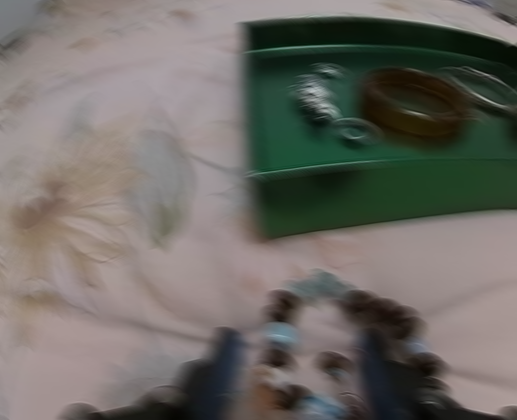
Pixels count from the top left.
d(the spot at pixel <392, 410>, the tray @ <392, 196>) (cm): 7.5
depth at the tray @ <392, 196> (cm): 10.6
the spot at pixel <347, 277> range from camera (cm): 10.2
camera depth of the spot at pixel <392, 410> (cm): 5.5
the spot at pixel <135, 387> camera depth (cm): 8.3
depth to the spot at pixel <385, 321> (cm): 8.8
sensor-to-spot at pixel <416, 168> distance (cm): 9.8
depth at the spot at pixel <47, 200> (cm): 15.1
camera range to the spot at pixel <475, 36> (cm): 23.3
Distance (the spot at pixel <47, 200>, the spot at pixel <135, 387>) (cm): 12.5
